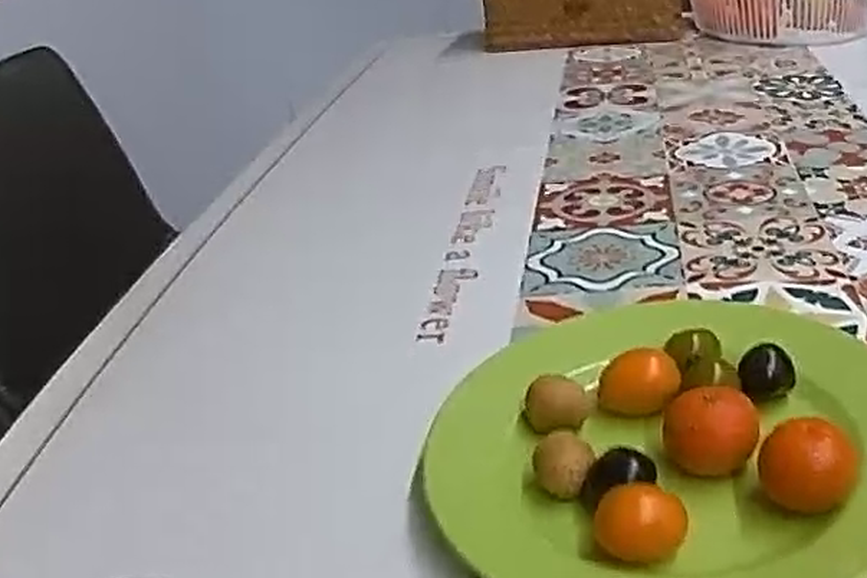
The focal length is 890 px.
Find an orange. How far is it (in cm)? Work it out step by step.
Location: (804, 462)
Endpoints: (808, 417), (808, 514)
Size in the image = 514 - 417 = 97 px
Actual size ≈ 3.7 cm
Depth = focal length · actual size / size in the image = 890 · 3.7 / 97 = 33.9 cm
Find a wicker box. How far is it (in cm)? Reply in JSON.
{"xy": [595, 0], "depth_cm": 104.9}
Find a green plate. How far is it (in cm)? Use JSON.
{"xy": [748, 565], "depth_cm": 31.7}
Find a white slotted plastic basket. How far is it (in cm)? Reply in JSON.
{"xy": [748, 0], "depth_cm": 101.3}
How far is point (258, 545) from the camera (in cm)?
36.3
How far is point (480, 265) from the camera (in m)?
0.571
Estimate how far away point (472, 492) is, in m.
0.356
